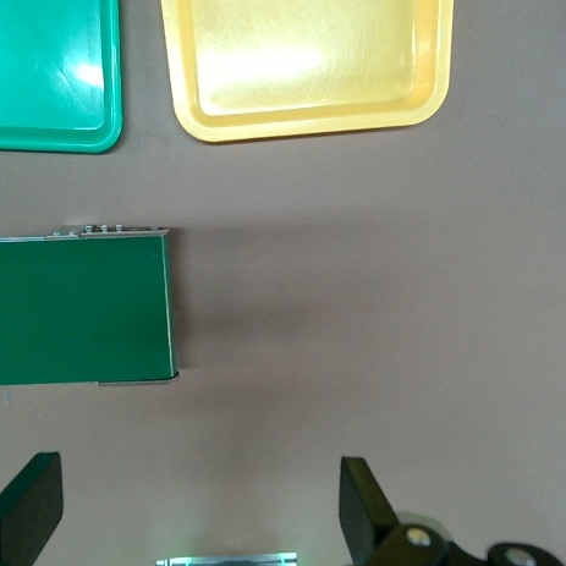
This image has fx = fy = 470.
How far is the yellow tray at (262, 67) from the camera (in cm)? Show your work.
True size ~ 26.4 cm
Edge pixels: (170, 70), (448, 70)
Size in pixels = 448 - 170 = 278 px
Depth = focal length * true size / size in pixels = 470 * 26.4 / 278 = 44.6 cm
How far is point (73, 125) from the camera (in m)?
0.47
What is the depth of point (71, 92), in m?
0.46
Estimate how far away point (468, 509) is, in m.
0.64
